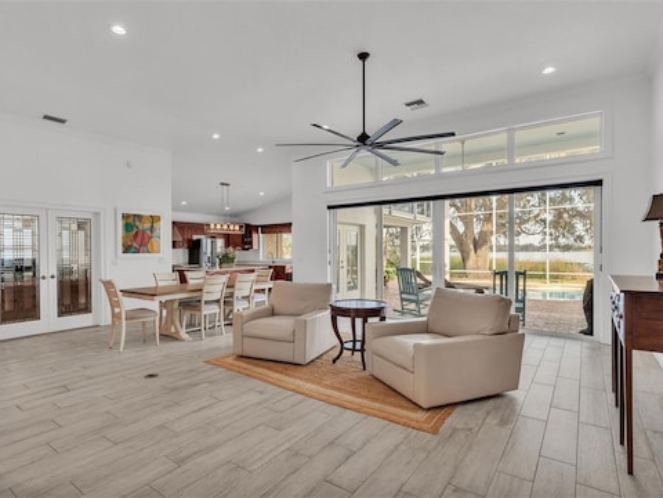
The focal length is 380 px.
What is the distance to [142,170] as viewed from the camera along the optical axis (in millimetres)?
6599

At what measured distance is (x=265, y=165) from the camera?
853cm

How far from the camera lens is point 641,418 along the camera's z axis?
9.06 ft

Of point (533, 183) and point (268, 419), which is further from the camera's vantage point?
point (533, 183)

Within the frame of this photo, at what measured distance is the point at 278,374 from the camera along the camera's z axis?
3705 mm

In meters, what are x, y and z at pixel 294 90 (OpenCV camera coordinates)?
(-0.47, -1.99, 4.81)

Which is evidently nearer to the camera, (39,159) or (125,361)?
(125,361)

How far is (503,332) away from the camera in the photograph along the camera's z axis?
3.13 m

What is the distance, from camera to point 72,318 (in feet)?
19.2

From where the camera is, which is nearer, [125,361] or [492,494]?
[492,494]

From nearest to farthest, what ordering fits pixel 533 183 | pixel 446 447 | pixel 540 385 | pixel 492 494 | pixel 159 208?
1. pixel 492 494
2. pixel 446 447
3. pixel 540 385
4. pixel 533 183
5. pixel 159 208

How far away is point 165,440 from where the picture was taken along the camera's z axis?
2447 mm

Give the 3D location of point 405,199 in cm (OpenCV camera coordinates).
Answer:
(120, -80, 624)

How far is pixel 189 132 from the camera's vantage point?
625 cm

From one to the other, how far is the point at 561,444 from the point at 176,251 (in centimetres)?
1103

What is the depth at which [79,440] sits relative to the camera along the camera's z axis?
2442mm

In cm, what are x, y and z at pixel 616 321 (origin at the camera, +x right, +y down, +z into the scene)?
(179, 46, 244)

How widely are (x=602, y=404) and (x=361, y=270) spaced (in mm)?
4699

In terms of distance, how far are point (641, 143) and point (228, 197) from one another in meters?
8.91

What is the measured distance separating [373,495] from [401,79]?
4241 mm

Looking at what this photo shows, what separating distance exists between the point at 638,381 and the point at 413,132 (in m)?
4.37

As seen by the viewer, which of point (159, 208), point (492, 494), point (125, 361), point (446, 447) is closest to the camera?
point (492, 494)

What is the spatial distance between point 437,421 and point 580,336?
337cm
